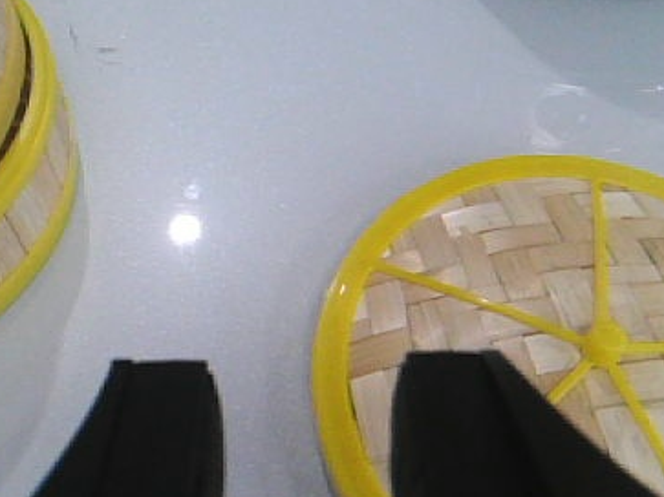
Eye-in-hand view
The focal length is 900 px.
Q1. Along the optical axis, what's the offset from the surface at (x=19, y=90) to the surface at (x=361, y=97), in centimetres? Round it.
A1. 10 cm.

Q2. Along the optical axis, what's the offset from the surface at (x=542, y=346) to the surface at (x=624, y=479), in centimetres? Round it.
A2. -28 cm.

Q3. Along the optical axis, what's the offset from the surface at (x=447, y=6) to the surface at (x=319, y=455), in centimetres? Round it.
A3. -13 cm.

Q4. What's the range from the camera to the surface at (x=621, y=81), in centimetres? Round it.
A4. 48 cm.

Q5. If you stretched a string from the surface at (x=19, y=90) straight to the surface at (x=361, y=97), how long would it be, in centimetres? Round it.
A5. 18 cm.

